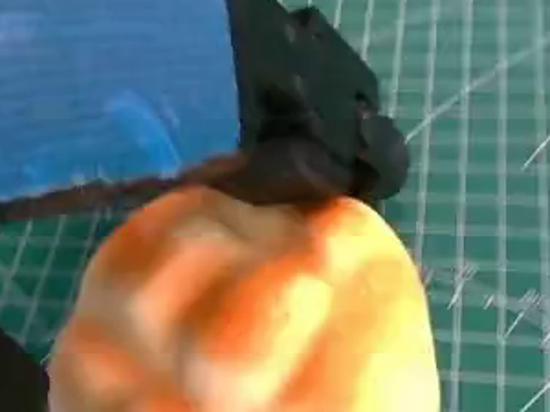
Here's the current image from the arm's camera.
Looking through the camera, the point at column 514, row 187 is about 18.2 centimetres away.
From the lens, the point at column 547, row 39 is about 21.0 centimetres away.
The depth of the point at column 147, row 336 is 11.9 centimetres.
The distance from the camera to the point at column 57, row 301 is 18.0 centimetres.
